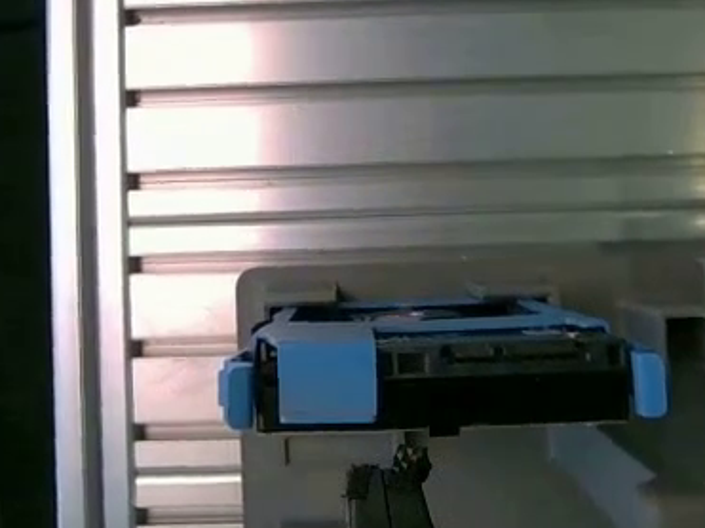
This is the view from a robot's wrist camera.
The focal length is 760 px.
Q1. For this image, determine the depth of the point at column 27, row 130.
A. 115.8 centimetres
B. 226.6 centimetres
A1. A.

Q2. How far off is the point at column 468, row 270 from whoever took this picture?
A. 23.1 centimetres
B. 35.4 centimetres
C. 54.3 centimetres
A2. B.

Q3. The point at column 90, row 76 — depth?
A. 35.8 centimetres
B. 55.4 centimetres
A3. A.

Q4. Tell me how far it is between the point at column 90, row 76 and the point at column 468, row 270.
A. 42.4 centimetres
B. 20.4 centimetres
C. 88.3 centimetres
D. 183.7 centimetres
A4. B.

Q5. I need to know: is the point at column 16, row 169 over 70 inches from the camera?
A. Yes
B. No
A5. B.

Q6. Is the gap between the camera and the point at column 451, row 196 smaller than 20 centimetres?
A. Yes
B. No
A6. B.

